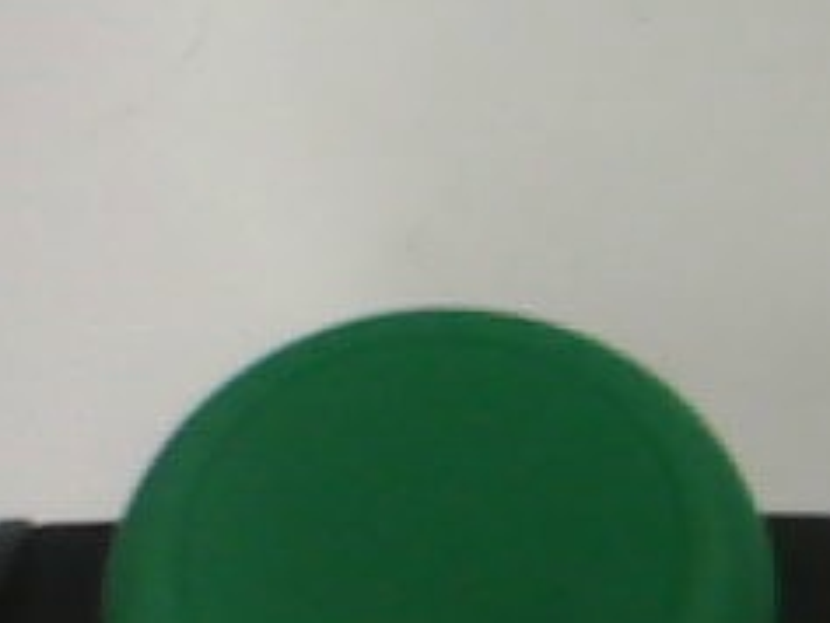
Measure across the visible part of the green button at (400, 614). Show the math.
Real span ≈ 3.6 cm
Endpoints: (106, 614), (772, 614)
Span in the image = 772 - 106 = 666 px
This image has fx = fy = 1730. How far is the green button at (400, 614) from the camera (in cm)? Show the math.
Depth = focal length × real span / span in the image = 1730 × 3.6 / 666 = 9.4 cm
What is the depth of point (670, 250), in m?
0.218
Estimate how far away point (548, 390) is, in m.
0.103
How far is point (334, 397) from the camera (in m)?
0.104
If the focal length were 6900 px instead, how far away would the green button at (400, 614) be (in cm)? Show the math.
Depth = focal length × real span / span in the image = 6900 × 3.6 / 666 = 37.3 cm
